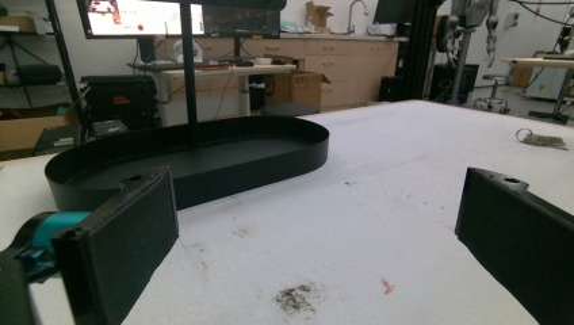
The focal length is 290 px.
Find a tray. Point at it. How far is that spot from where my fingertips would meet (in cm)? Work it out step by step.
Where the fingertips would meet: pixel (312, 181), depth ~ 11.4 cm
Tray: pixel (228, 156), depth ~ 36.9 cm
Ahead = object depth - fingertip depth = 36.9 - 11.4 = 25.5 cm
Right of the fingertips ~ -8.4 cm
Down from the fingertips ~ -1.5 cm
Total distance = sqrt(ahead**2 + right**2 + down**2) = sqrt(25.5**2 + (-8.4)**2 + (-1.5)**2) = 26.9 cm
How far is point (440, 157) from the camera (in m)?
0.38
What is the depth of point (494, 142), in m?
0.44
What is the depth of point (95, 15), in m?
1.35
